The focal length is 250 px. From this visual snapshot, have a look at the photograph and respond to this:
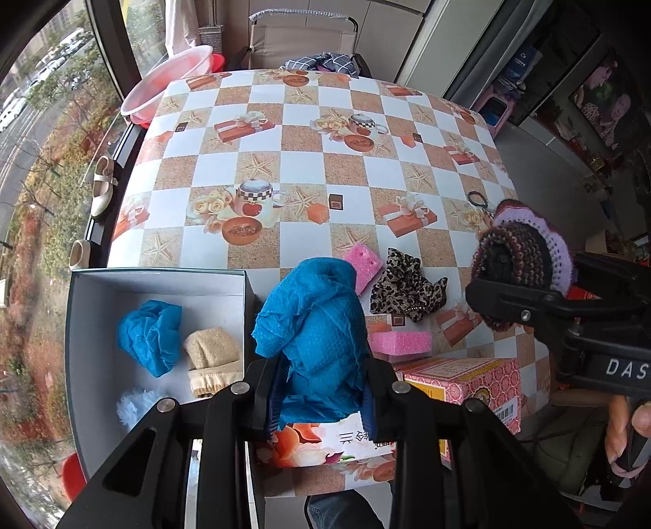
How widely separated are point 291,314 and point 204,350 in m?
0.200

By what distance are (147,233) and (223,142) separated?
7.26 inches

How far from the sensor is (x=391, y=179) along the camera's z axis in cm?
36.5

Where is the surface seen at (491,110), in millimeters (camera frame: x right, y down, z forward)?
(1131, -1095, 1066)

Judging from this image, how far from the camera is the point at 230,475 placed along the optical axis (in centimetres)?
4.2

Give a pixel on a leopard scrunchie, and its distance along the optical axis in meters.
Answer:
[407, 287], 0.298 meters

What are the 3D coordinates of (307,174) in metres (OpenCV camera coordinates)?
(-0.017, -0.151, 0.344)

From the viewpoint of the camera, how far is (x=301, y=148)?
0.354 meters

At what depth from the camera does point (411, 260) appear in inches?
11.94

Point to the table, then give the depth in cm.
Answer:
(285,163), 34.3 cm

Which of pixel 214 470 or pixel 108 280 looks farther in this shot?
pixel 108 280

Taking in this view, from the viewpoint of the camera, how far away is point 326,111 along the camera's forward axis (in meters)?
0.385

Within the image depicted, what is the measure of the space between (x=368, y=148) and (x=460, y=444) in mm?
419

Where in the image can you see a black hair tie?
(478,200)

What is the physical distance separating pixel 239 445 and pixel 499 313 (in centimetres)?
11.9

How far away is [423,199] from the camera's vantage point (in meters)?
0.367

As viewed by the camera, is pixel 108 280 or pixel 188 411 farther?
pixel 108 280

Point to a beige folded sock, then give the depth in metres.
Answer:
(212, 352), 0.234 metres

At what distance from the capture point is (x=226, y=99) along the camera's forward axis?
14.18 inches

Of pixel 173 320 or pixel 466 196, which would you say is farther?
pixel 466 196

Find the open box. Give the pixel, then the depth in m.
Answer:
[163,277], 0.206 m

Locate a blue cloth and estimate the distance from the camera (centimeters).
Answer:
[313, 326], 8.0 centimeters

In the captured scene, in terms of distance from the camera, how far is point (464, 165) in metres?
0.409
